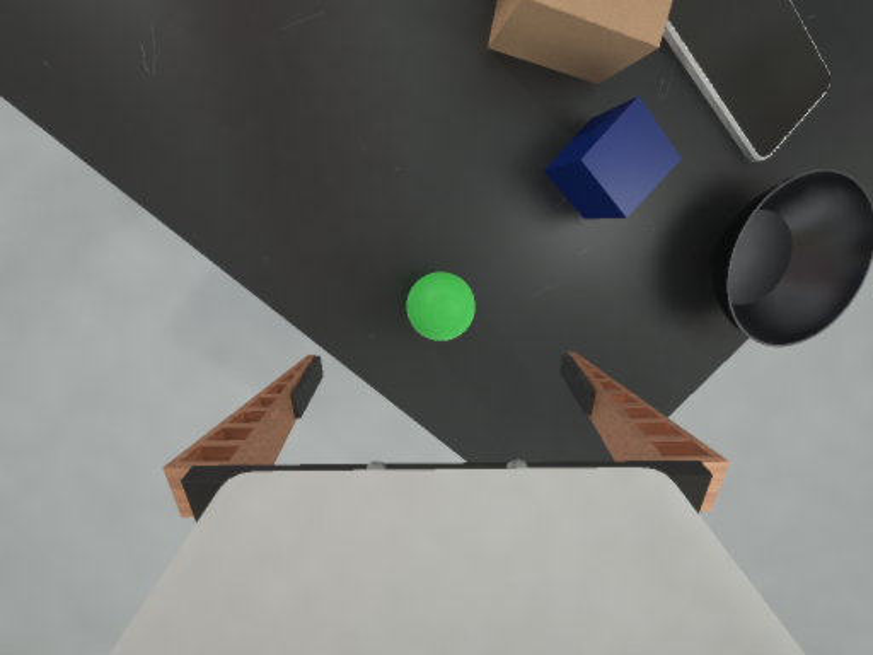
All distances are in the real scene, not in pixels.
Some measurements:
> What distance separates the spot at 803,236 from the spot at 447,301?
29 cm
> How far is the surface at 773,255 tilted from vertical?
90 degrees
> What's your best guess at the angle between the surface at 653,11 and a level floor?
0 degrees
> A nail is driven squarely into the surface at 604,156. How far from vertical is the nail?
0 degrees
